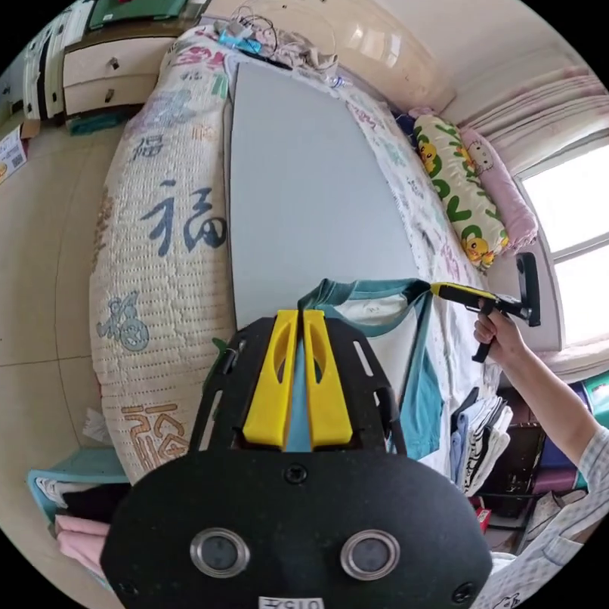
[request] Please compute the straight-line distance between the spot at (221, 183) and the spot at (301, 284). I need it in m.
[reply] 0.231 meters.
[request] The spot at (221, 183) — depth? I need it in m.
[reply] 0.324 meters.
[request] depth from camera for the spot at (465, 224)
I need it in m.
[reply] 1.057 meters.
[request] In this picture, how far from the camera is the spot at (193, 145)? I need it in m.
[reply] 0.305 meters.
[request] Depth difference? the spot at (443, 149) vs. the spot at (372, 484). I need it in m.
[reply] 0.998 meters.
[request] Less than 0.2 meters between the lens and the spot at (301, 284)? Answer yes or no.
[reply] No.
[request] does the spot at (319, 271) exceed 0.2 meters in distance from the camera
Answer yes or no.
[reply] Yes.
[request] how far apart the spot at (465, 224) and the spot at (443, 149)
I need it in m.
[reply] 0.571 meters.
